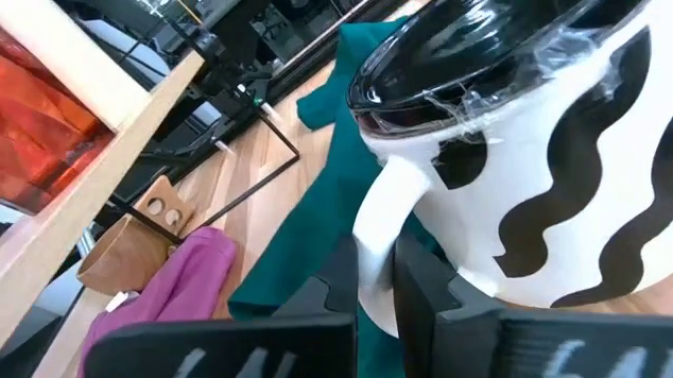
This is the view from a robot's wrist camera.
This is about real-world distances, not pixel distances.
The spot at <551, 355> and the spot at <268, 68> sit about 71.0 cm from each other.
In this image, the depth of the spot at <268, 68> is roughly 67.9 cm.
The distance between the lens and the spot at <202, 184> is 55.7 cm.
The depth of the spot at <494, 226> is 10.9 cm.
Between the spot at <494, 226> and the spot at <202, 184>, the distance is 52.1 cm.
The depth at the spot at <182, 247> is 38.6 cm.
